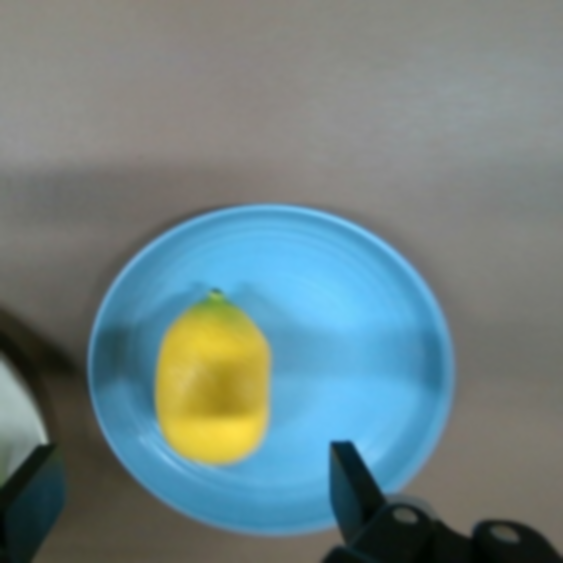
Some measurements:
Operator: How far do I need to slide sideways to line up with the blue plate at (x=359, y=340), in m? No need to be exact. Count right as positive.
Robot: 0.08
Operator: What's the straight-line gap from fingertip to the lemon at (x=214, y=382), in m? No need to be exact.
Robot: 0.05
